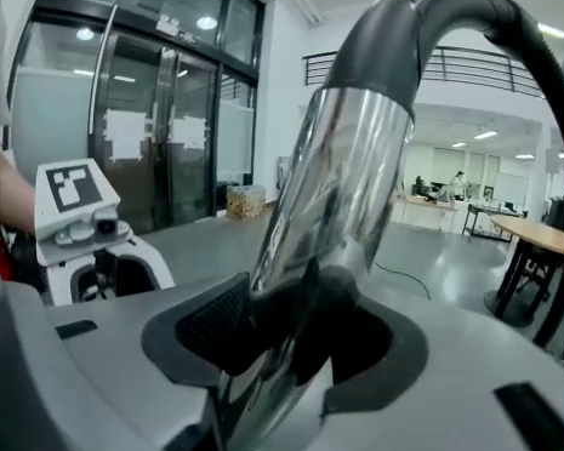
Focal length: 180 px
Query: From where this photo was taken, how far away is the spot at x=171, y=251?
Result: About 192.0 cm from the camera.
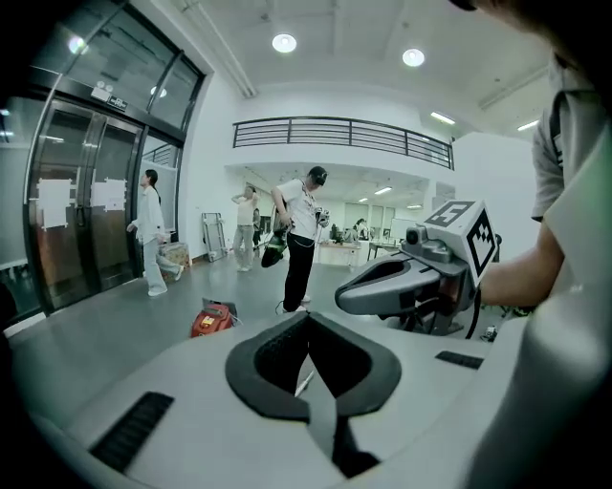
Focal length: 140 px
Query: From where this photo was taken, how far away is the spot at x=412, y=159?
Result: About 277.2 cm from the camera.
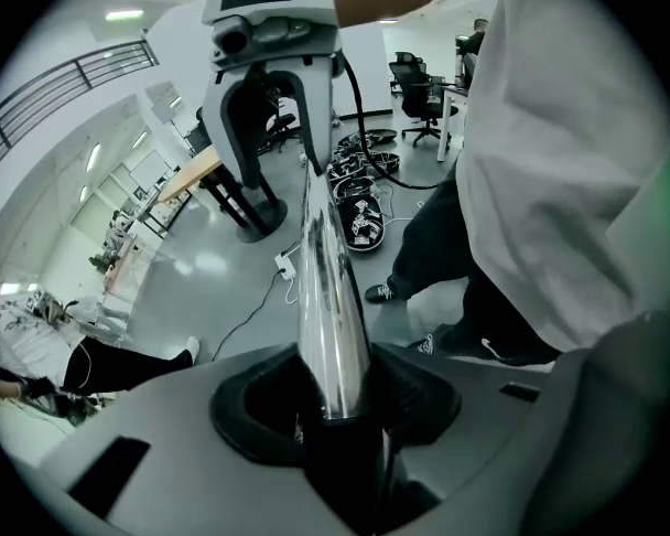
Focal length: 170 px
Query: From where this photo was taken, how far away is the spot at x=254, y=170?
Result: About 13.1 cm from the camera.
